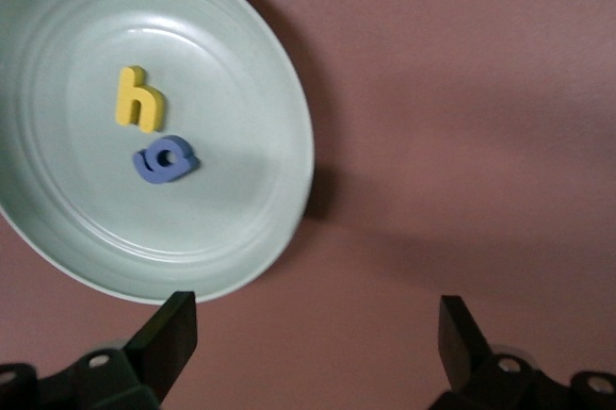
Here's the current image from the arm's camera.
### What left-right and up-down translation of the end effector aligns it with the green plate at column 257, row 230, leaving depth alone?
About 0.041 metres to the left and 0.013 metres up.

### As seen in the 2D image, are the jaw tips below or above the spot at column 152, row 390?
In the 2D image, the jaw tips are above the spot at column 152, row 390.

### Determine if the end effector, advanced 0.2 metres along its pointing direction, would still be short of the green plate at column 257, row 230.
no

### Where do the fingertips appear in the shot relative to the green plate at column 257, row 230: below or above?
The fingertips appear below the green plate at column 257, row 230 in the shot.

